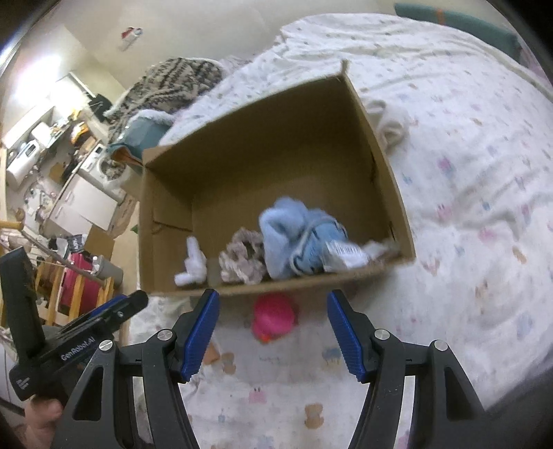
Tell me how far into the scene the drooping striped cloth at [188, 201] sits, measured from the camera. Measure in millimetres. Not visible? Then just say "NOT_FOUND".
NOT_FOUND
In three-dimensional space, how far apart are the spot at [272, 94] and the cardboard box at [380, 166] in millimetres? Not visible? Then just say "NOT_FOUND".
Approx. 125mm.
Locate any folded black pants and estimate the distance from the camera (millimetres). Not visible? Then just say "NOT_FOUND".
NOT_FOUND
